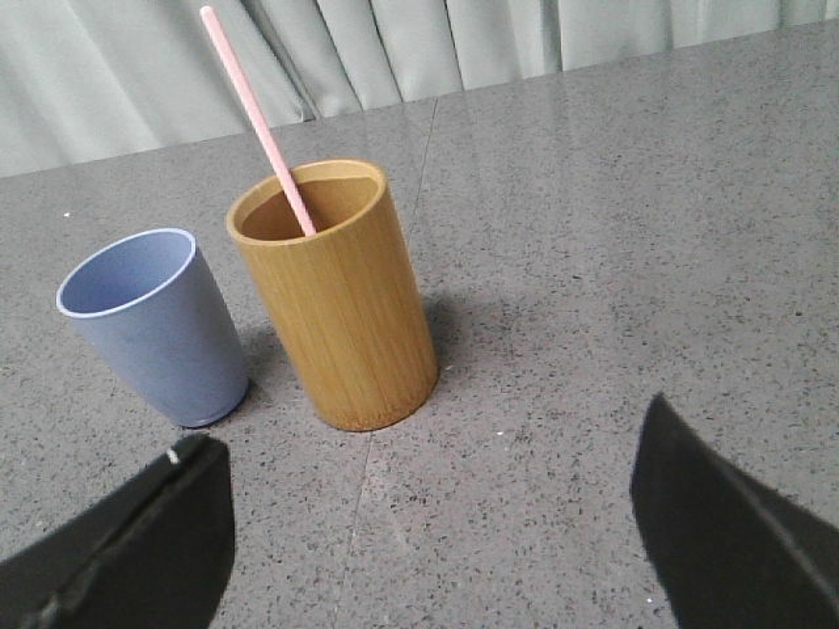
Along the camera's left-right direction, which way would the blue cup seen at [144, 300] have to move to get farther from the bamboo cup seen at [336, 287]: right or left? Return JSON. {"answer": "left"}
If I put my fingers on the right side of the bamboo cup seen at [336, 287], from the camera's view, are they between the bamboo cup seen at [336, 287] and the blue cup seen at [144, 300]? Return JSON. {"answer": "no"}
